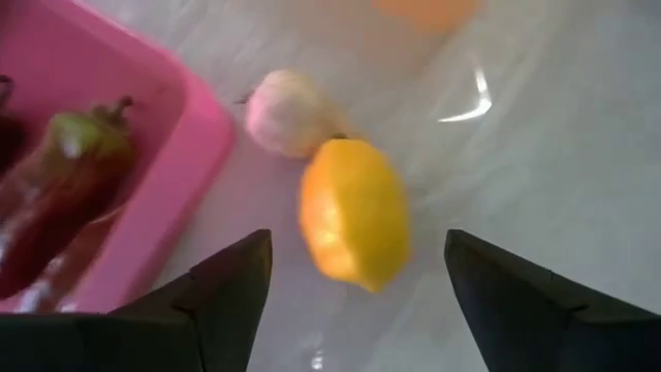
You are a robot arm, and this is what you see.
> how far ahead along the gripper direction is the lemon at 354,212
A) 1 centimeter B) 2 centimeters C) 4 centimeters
B
